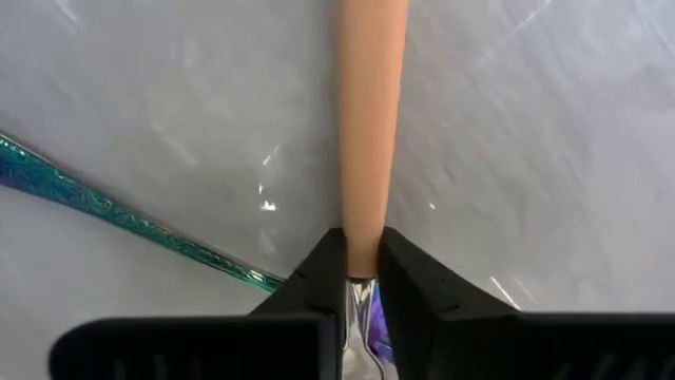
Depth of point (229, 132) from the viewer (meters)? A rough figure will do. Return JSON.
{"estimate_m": 0.10}
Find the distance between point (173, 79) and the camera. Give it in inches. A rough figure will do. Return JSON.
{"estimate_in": 4}
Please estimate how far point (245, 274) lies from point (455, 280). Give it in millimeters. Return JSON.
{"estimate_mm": 66}
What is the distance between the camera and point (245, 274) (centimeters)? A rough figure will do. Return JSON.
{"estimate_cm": 11}
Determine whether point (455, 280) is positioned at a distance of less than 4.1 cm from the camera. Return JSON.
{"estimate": false}
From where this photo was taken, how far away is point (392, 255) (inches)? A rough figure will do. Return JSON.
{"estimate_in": 3}
